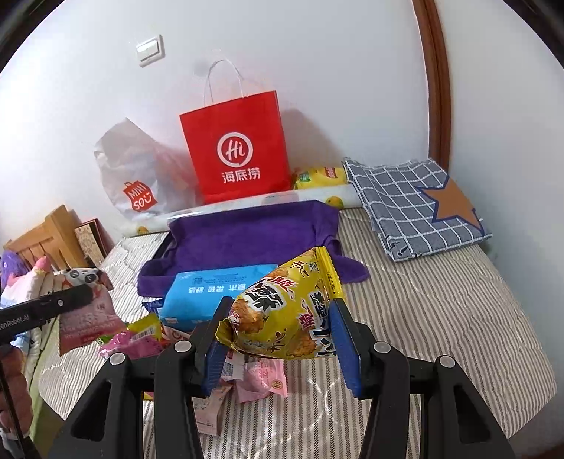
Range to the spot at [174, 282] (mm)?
290
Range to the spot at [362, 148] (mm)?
604
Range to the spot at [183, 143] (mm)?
596
